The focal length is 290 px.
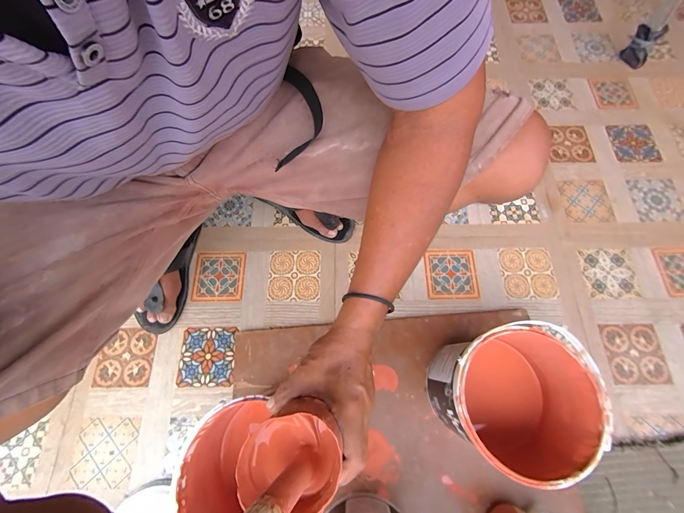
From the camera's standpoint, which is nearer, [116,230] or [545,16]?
[116,230]

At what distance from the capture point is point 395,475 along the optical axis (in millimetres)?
503

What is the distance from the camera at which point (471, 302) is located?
603 millimetres

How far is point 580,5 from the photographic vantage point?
0.89m

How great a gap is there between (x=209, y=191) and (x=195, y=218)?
0.182ft

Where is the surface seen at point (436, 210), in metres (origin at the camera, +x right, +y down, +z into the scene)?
(0.092, -0.044, 0.281)

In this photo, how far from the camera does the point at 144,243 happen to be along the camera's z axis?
1.190 ft

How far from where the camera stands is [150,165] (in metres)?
0.28

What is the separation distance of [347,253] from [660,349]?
644 mm

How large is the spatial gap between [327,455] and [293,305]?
14.14 inches

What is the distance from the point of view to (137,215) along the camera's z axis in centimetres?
36.1

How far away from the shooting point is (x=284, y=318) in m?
0.60

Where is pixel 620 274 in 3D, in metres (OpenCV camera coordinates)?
(0.587, 0.038, 0.612)

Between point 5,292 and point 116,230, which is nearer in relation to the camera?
point 5,292

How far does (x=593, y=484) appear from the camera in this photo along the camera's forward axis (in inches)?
19.43

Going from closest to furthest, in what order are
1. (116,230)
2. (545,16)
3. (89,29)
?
(89,29) → (116,230) → (545,16)

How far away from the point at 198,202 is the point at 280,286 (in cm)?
25.5

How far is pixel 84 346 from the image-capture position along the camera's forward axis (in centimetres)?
30.5

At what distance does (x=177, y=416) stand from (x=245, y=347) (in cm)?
17.3

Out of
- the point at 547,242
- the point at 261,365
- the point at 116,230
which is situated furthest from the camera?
the point at 547,242

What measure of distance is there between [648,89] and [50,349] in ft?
4.37

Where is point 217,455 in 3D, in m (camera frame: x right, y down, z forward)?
(-0.199, 0.318, 0.463)
